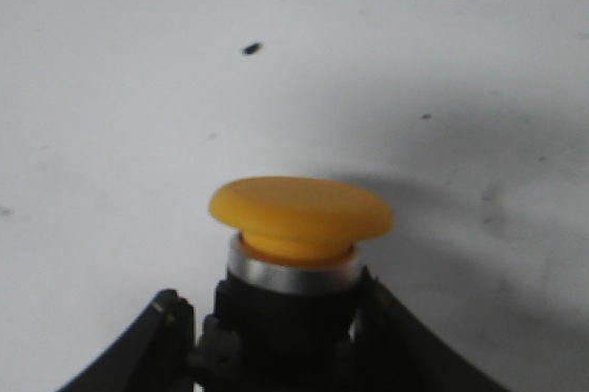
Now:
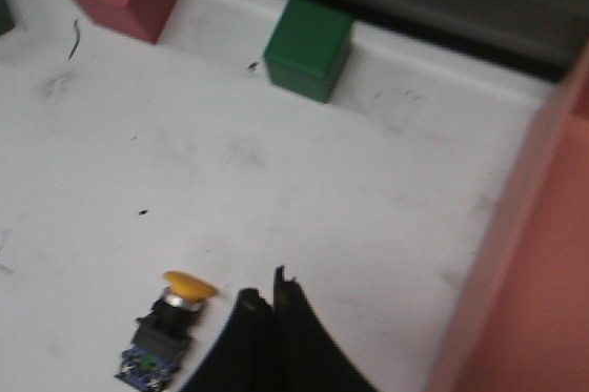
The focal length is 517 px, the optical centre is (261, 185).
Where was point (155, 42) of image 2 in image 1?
out of view
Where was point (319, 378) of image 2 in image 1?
on the gripper
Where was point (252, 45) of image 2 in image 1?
out of view
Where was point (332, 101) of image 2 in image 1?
out of view
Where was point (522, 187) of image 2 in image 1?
out of view
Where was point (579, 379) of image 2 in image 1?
out of view
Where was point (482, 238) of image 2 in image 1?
out of view
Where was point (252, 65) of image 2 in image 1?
out of view
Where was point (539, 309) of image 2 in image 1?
out of view
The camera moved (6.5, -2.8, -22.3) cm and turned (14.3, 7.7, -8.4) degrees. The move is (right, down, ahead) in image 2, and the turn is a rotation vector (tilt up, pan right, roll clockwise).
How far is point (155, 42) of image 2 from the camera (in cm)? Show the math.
In image 1: out of view, so can't triangulate
Estimated depth ≈ 42.0 cm
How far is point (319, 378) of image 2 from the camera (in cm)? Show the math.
In image 1: it moves with the camera, so can't triangulate
Estimated depth ≈ 7.7 cm
